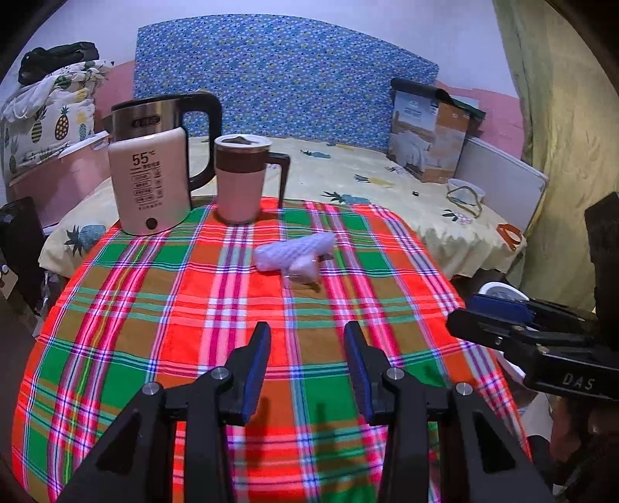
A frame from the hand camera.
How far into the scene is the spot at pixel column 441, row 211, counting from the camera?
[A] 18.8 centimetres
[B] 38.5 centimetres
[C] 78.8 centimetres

C

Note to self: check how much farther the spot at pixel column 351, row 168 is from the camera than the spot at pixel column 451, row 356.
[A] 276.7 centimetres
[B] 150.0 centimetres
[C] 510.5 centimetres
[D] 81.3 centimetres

D

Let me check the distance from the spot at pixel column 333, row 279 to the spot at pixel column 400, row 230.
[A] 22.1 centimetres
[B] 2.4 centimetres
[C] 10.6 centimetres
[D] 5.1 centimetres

A

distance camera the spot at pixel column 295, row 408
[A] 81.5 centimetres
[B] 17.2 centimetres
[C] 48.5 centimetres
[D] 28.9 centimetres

B

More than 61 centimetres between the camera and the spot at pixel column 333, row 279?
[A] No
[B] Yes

A

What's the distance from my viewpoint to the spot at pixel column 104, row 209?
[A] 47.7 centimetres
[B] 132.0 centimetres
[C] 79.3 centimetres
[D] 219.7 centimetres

A

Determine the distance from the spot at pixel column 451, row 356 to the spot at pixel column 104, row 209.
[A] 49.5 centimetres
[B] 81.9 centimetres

B

